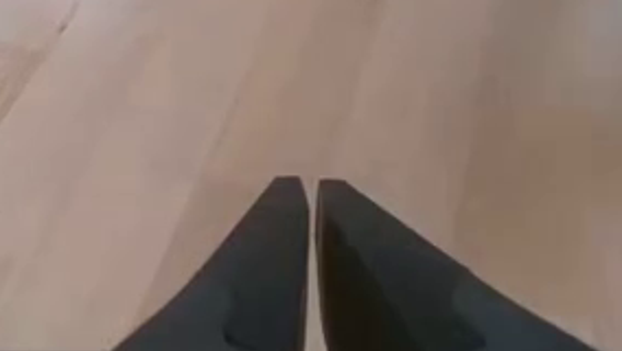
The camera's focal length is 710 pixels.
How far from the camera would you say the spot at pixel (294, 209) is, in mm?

98 mm

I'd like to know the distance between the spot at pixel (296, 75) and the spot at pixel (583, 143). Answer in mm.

113 mm

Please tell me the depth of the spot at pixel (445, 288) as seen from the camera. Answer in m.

0.075 m

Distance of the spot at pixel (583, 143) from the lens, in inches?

10.7 in

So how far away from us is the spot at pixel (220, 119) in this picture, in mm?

288 mm

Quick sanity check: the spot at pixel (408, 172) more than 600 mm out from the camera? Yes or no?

No

